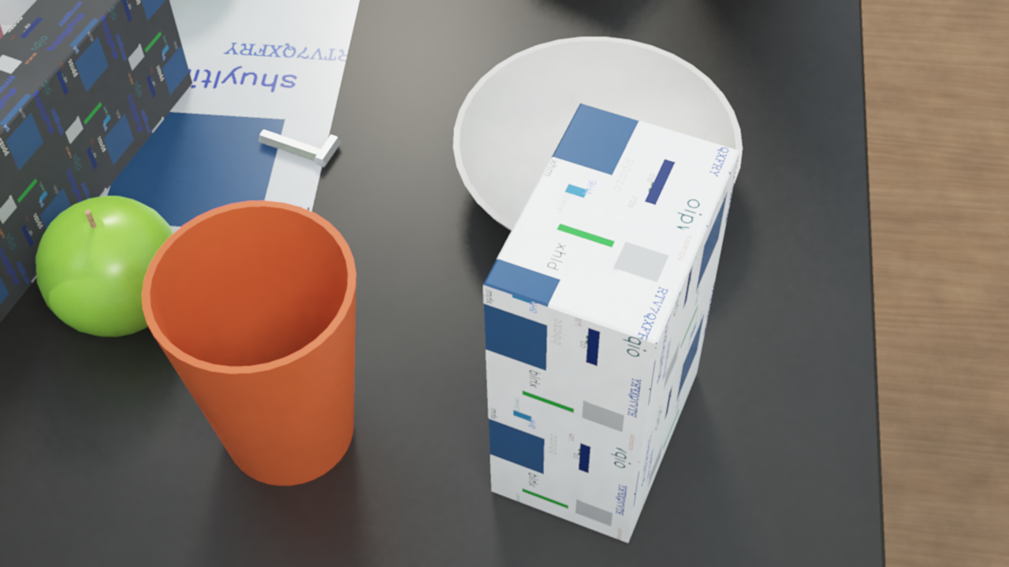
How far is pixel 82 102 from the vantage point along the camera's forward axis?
25.35 inches

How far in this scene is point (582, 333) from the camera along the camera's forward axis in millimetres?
463

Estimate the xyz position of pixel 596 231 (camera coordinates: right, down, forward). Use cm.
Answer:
(3.2, -1.8, 47.6)

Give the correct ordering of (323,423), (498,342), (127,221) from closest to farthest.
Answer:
1. (498,342)
2. (323,423)
3. (127,221)

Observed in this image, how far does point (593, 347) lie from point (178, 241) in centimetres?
17.5

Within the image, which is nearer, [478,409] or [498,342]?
[498,342]

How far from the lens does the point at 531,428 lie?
530 millimetres

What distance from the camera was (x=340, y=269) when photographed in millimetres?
539

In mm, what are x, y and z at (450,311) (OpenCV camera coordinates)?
(-25, 13, 645)

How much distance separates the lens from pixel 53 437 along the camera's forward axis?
0.608 m

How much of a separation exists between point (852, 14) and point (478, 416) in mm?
327

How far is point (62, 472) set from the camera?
1.959 ft

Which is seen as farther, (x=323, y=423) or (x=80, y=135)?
(x=80, y=135)

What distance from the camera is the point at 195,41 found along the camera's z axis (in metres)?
0.751

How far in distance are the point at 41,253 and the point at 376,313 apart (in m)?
0.153

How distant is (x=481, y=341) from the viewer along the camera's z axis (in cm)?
63.5

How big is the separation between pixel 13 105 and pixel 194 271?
0.131 metres
